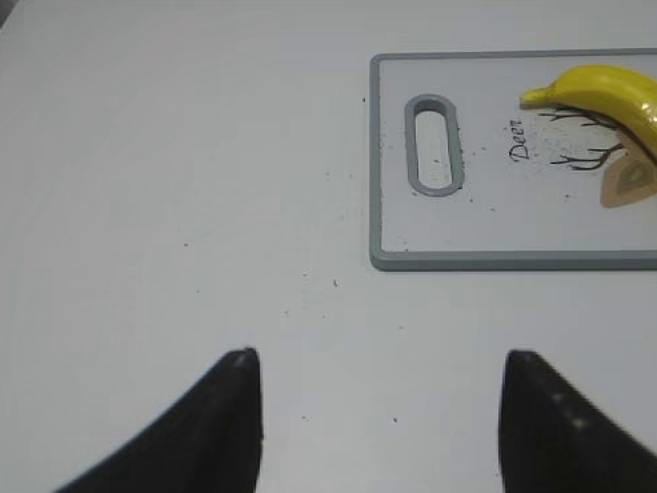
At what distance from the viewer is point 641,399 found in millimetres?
350

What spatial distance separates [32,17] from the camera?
628mm

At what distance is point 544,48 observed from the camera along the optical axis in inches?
21.57

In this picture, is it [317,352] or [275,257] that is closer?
[317,352]

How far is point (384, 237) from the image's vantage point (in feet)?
1.396

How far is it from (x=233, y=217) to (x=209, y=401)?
36.1cm

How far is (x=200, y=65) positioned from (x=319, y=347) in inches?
11.69

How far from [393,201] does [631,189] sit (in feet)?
0.530

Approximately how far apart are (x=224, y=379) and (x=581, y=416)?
0.054 m

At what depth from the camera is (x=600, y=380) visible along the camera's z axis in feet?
1.176

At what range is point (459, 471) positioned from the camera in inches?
13.17

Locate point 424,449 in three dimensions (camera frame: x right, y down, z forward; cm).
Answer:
(5.0, 10.6, 34.3)

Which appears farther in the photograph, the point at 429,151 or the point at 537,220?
the point at 429,151

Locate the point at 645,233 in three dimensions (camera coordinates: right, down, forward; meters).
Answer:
(0.204, -0.008, 0.411)

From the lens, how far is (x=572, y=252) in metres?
0.405

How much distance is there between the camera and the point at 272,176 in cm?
47.6

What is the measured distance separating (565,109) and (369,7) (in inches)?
8.64

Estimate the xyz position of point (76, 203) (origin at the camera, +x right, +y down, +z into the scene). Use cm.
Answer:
(-17.6, -3.1, 47.2)

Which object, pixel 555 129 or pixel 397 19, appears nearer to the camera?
pixel 555 129

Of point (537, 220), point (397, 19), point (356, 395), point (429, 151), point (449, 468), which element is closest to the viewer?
point (449, 468)

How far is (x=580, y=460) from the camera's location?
0.081 meters

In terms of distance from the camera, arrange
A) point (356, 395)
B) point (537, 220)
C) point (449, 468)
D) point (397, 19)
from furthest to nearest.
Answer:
point (397, 19)
point (537, 220)
point (356, 395)
point (449, 468)

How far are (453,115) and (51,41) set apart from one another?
1.206ft
